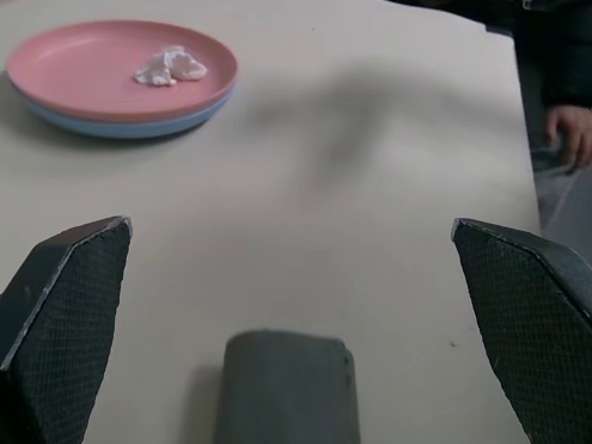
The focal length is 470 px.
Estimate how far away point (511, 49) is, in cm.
61.3
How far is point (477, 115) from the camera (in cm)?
45.7
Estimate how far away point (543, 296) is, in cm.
7.1
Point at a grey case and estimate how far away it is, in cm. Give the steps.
Location: (286, 399)
Edge pixels: (219, 400), (356, 400)
Size in the image = 356 - 219 = 137 px
Physical size ~ 5.6 cm
Distance from the camera = focal length * physical size / size in the image = 470 * 5.6 / 137 = 19.2 cm
